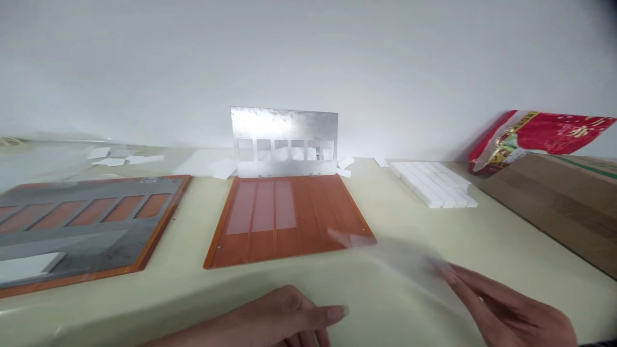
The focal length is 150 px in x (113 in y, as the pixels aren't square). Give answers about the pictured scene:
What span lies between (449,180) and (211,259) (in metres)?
0.703

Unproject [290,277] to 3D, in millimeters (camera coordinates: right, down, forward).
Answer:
(-36, 214, 230)

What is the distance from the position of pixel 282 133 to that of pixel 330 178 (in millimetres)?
221

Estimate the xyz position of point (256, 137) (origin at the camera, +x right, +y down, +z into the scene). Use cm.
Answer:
(-15.5, -12.3, 40.3)

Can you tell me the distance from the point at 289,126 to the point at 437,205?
509mm

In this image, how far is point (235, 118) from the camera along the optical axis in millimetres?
382

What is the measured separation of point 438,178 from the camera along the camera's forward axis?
0.523 m

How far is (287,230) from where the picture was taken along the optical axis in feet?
1.010

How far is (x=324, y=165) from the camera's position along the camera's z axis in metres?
0.464

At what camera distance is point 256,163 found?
1.380 feet

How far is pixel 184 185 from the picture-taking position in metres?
0.383

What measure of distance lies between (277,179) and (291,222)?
17.3 cm

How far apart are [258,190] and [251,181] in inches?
1.80

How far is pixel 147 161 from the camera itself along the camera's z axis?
458 millimetres

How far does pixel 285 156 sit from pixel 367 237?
13.06 inches

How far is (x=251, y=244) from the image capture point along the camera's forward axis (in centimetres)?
27.5

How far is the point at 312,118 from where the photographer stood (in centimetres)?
42.7

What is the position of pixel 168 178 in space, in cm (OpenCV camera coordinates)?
(-37.8, 2.2, 39.3)
